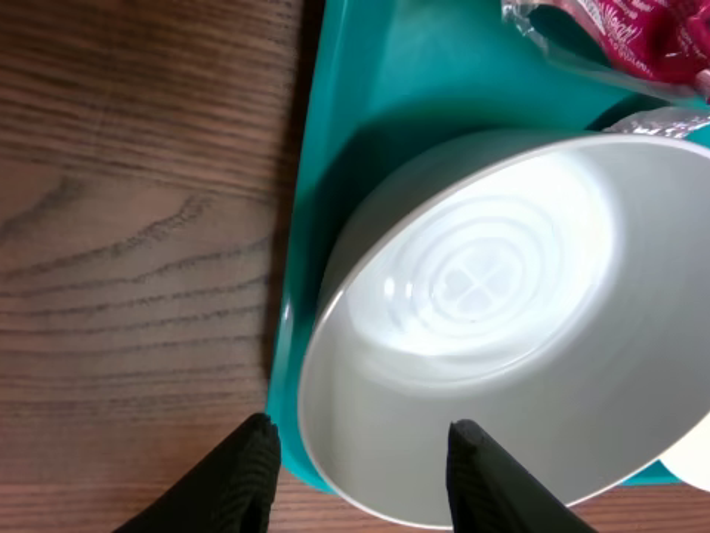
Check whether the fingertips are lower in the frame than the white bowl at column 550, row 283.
Yes

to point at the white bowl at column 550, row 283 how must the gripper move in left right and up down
6.0 cm right; 0.1 cm up

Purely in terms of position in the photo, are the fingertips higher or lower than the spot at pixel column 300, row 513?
Higher

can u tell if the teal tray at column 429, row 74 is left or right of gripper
Right

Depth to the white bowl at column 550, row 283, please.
15.3 cm

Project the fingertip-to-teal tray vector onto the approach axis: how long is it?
5.8 cm

